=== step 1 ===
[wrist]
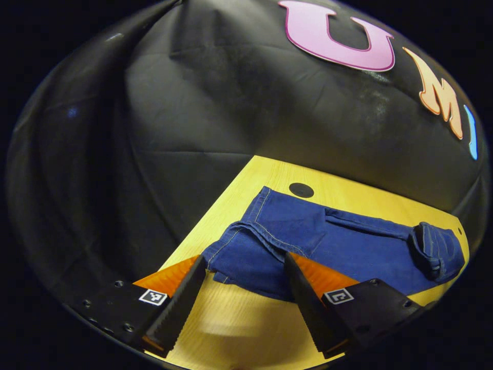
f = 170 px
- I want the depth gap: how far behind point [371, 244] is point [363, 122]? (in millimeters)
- About 99 mm.
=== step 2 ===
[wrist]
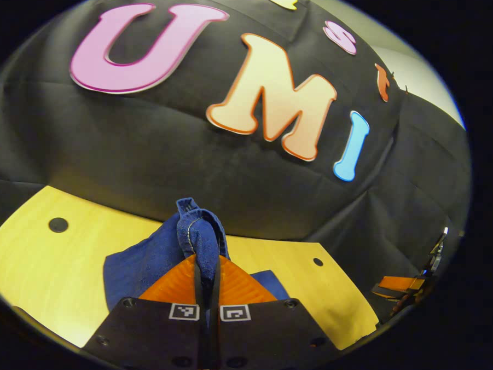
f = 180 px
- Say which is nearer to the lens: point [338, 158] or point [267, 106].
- It's point [267, 106].
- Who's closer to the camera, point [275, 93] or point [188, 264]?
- It looks like point [188, 264] is nearer.
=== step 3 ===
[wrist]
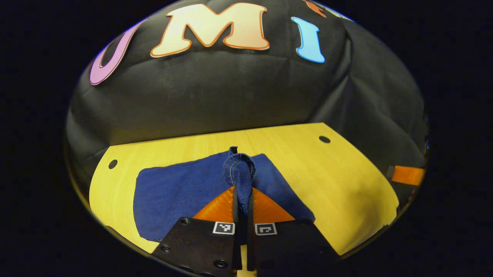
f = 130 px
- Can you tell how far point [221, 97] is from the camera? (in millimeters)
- Somewhere near 359 mm.
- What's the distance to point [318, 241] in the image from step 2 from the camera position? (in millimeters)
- I'd estimate 685 mm.
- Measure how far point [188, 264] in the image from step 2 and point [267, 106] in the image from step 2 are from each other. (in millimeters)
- Around 374 mm.
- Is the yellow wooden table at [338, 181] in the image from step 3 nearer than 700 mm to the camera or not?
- Yes.
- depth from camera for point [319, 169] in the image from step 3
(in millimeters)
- Around 335 mm.
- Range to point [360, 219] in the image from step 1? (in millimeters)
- Roughly 253 mm.
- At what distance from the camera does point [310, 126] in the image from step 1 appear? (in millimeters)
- 374 mm, roughly.
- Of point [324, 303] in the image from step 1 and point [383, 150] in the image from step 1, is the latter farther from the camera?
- Yes.
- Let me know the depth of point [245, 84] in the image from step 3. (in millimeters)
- It's 345 mm away.
